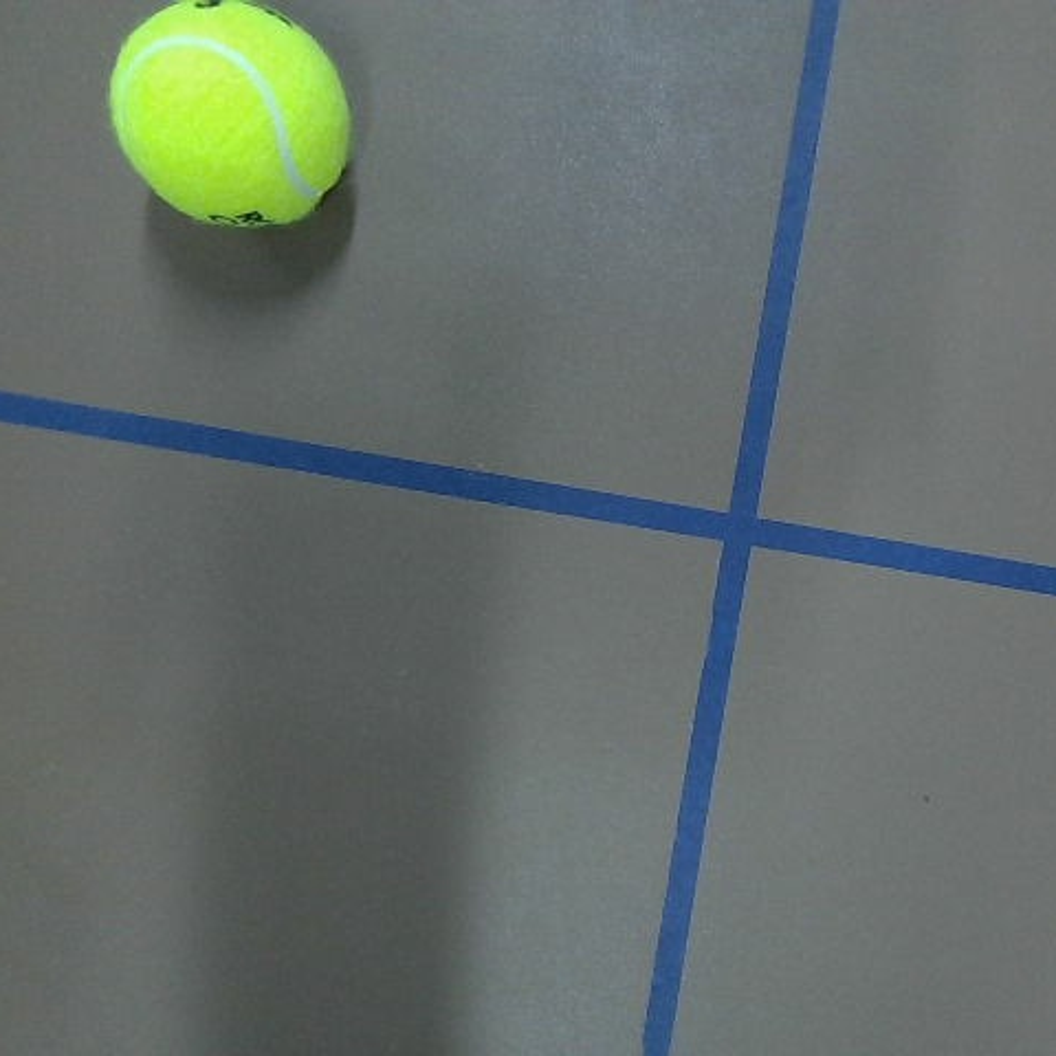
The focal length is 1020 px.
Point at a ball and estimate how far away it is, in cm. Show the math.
Position in the image: (229, 108)
Edge pixels: (111, 113), (348, 113)
Size in the image = 348 - 111 = 237 px
True size ≈ 6.7 cm
Distance = focal length × true size / size in the image = 1020 × 6.7 / 237 = 28.8 cm
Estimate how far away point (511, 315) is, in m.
0.358
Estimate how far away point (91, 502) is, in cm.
34.6
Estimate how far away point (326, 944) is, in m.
0.350
